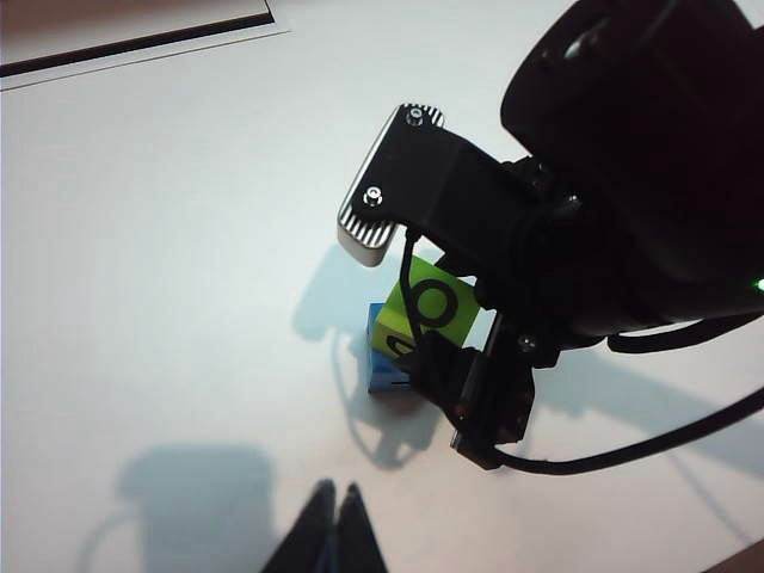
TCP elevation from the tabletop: 29.0 cm
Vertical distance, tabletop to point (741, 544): 0.0 cm
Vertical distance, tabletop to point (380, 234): 19.8 cm
